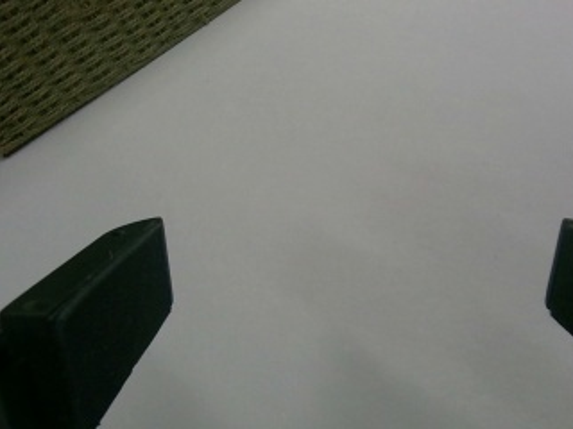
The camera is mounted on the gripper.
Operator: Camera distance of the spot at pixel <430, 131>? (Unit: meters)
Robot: About 0.257 m from the camera.
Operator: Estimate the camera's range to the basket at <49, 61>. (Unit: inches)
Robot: About 14.2 in.
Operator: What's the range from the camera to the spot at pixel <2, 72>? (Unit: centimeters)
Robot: About 34.4 cm.
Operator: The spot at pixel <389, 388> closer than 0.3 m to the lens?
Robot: Yep
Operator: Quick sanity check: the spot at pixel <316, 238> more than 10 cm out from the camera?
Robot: Yep
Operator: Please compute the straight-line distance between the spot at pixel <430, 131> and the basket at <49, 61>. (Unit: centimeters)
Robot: approx 33.3 cm
